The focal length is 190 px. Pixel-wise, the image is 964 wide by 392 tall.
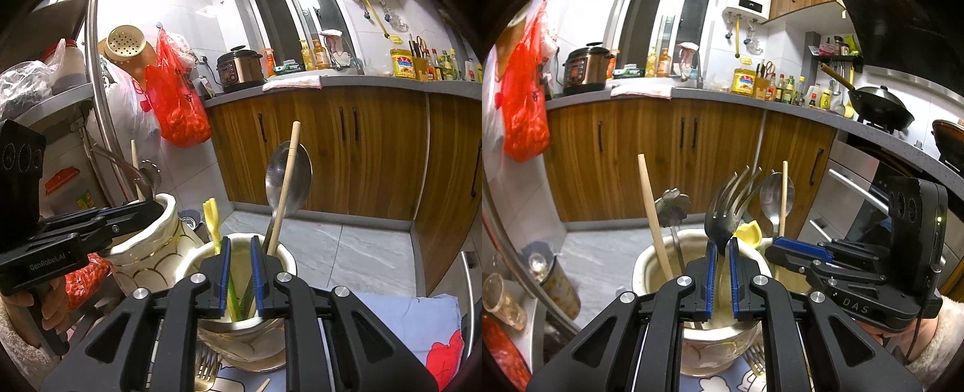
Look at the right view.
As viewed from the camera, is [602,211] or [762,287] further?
[602,211]

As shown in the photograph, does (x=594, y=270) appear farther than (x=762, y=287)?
Yes

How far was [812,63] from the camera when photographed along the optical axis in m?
1.015

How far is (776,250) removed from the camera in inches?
6.22

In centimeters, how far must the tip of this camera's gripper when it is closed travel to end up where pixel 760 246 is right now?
6.7

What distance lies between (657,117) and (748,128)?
47.5 cm

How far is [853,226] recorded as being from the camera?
1.658 feet

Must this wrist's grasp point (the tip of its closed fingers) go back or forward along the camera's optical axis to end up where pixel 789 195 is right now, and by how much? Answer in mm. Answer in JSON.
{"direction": "forward", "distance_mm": 64}

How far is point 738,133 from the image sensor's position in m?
0.929

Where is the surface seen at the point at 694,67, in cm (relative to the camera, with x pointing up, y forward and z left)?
(97.0, 109.5, 21.6)

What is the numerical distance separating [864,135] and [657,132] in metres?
0.825

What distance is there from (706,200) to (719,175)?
0.167 metres

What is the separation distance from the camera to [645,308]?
0.210 feet

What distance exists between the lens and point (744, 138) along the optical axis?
3.145ft

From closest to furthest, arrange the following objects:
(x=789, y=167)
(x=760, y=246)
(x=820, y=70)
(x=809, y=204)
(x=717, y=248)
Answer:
(x=717, y=248)
(x=760, y=246)
(x=809, y=204)
(x=789, y=167)
(x=820, y=70)

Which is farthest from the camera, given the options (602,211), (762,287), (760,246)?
(602,211)

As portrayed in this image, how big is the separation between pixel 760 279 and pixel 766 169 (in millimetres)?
935

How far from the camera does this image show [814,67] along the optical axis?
103.8 cm

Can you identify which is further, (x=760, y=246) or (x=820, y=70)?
(x=820, y=70)

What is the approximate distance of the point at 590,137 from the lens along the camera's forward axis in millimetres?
665

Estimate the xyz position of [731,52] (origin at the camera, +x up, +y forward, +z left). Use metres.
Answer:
(1.129, 1.108, -0.058)

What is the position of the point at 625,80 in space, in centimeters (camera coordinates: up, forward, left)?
(84.1, 97.8, 69.7)

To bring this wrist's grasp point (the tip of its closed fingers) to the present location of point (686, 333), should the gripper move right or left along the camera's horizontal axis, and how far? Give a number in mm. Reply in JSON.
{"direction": "left", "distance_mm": 17}

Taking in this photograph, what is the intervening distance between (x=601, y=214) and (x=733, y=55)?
56.61 inches

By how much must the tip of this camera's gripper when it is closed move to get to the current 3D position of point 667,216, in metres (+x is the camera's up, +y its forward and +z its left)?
(0.025, -0.017, 0.035)

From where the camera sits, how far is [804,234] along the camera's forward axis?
0.709m

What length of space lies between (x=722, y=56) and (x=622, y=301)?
5.060 ft
